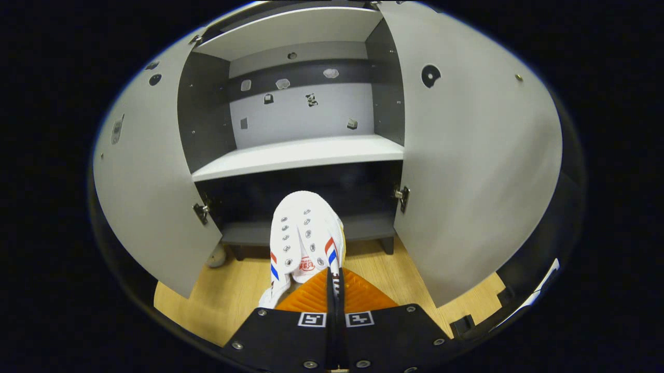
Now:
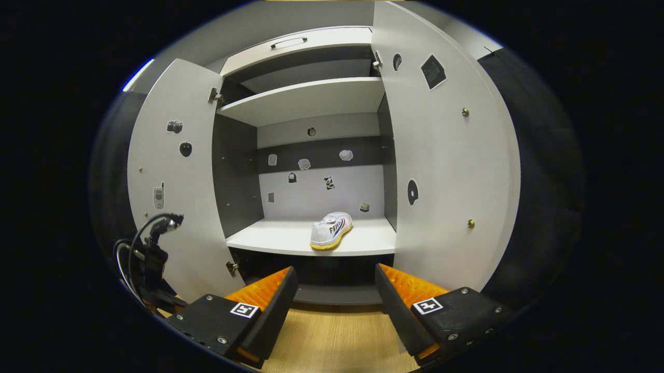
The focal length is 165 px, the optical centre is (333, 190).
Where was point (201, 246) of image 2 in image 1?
moved
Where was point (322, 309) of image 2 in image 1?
hidden
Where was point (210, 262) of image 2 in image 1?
moved
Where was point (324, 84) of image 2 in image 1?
moved
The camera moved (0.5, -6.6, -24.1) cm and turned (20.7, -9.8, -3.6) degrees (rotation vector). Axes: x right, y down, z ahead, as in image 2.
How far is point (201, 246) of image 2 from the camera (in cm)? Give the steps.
In image 1: it moved, so can't triangulate
Depth: about 28.2 cm
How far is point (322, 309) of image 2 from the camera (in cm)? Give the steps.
In image 1: hidden, so can't triangulate
Depth: about 43.5 cm
